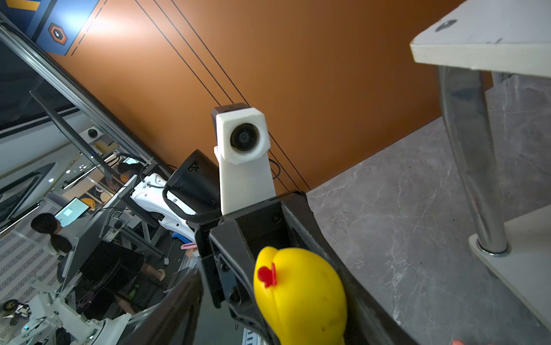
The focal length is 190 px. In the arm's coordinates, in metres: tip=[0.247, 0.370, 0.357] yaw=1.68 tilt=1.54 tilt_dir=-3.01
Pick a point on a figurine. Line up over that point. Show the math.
Figurine: at (300, 295)
Going straight down, the gripper lands: below the image
Gap right in the image ≈ 0.020 m
Gap up in the image ≈ -0.017 m, after correcting for the viewing angle (in raw pixels, the point is above the landing spot)
Image right, in the arm's axes = (cos(yaw), sin(yaw)) = (cos(1.68), sin(1.68)) = (-0.109, 0.994)
Image up, in the arm's axes = (-sin(yaw), cos(yaw)) = (-0.994, -0.109)
Move = gap right × image right + gap up × image up = 0.020 × (-0.109, 0.994) + (-0.017) × (-0.994, -0.109) = (0.015, 0.022) m
Target = tip + move = (0.247, 0.370) + (0.015, 0.022) = (0.262, 0.392) m
Distance to move = √(0.015² + 0.022²) = 0.027 m
Lined up already (within 0.02 m)? 0.027 ≥ 0.02, so no
